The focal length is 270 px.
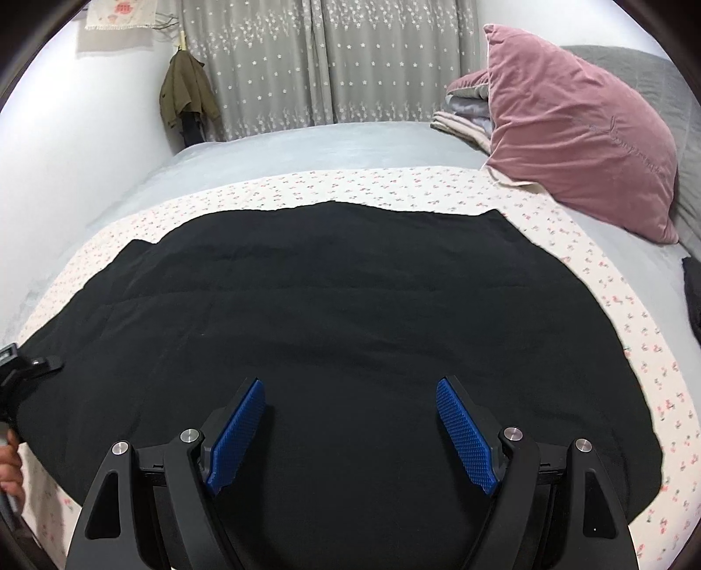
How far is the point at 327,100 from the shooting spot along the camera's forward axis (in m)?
1.77

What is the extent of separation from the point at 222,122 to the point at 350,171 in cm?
219.3

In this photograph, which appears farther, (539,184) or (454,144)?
(454,144)

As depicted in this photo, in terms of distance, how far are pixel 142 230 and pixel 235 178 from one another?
11.25 inches

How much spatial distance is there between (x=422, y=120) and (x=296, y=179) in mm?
2112

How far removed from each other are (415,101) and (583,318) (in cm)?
247.0

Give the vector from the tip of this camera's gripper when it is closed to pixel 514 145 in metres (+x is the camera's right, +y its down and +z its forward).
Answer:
(0.348, -0.379, 0.296)

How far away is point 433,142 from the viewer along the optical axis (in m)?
0.79

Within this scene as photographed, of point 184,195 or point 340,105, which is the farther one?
point 340,105

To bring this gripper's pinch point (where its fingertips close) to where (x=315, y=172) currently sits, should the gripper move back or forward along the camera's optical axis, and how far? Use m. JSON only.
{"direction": "forward", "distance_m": 0.432}

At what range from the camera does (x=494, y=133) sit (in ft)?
1.47

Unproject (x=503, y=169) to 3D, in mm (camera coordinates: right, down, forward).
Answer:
(347, -310, 487)

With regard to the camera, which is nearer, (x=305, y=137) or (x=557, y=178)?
(x=557, y=178)

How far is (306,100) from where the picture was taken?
69.97 inches

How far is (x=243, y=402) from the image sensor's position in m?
0.10

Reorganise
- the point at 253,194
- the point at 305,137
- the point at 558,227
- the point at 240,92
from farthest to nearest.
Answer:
the point at 240,92 → the point at 305,137 → the point at 253,194 → the point at 558,227

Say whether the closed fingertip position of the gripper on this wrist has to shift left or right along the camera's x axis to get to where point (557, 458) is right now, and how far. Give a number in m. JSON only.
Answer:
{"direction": "right", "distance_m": 0.064}

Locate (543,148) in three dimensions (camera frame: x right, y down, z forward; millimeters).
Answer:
(394, -323, 379)

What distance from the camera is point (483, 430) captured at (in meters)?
0.07

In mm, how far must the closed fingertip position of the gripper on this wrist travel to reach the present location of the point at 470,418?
62

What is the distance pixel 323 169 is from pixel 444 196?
0.31m

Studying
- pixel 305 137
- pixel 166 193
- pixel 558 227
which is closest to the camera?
pixel 558 227

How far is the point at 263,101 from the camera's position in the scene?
1.75 m

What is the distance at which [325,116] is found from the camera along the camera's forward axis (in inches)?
73.43

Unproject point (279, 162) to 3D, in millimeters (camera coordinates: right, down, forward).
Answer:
(-200, -409, 678)

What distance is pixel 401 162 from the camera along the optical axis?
0.60 meters

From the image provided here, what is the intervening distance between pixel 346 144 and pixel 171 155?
1.97m
